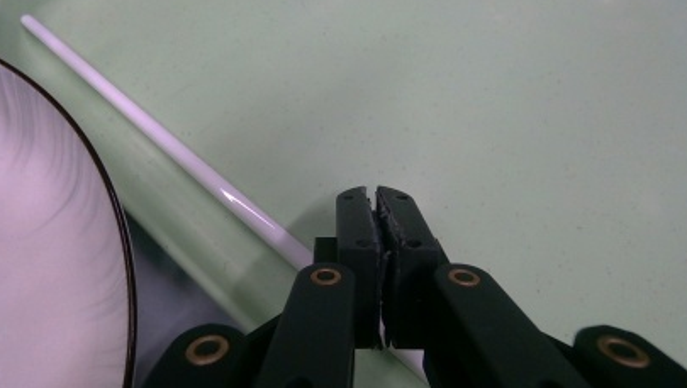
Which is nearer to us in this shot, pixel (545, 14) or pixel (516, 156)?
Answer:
Pixel (516, 156)
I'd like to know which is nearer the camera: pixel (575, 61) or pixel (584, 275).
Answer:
Pixel (584, 275)
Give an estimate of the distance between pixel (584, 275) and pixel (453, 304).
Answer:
86 millimeters
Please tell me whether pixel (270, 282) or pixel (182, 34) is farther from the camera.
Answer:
Pixel (182, 34)
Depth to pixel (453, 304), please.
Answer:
62 millimeters
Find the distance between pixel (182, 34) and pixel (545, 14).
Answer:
153 millimeters
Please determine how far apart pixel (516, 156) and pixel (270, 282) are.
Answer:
97 millimeters
